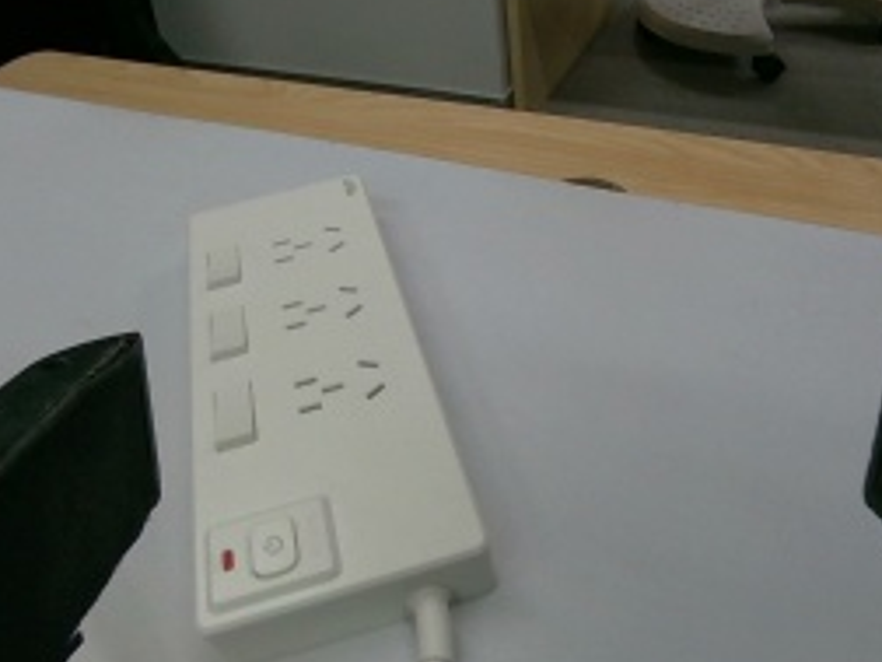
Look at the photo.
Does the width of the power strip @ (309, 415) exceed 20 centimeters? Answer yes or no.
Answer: No.
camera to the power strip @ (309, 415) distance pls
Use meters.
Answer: 0.261
